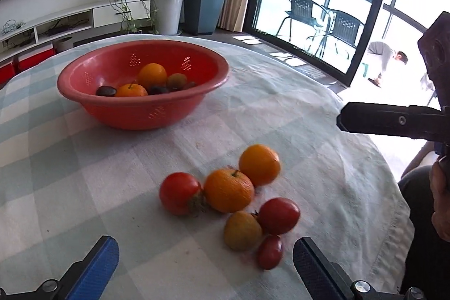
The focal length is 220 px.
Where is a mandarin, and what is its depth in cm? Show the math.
Location: (228, 190)
Edges: (210, 173), (245, 208)
Apparent size = sqrt((245 - 210)^2 + (208 - 173)^2) = 49 px
Physical size ≈ 3.6 cm
Distance from the camera = focal length * physical size / apparent size = 220 * 3.6 / 49 = 16.2 cm
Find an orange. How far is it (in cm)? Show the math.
Location: (260, 165)
Edges: (245, 149), (274, 179)
Apparent size = sqrt((274 - 245)^2 + (179 - 149)^2) = 42 px
Physical size ≈ 3.6 cm
Distance from the camera = focal length * physical size / apparent size = 220 * 3.6 / 42 = 18.9 cm
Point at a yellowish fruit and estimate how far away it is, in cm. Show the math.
Location: (243, 231)
Edges: (232, 214), (250, 249)
Apparent size = sqrt((250 - 232)^2 + (249 - 214)^2) = 39 px
Physical size ≈ 2.8 cm
Distance from the camera = focal length * physical size / apparent size = 220 * 2.8 / 39 = 15.8 cm
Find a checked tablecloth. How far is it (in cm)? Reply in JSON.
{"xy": [31, 168], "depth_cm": 17.5}
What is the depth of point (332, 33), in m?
1.72
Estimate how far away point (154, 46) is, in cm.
28.1
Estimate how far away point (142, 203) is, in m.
0.17
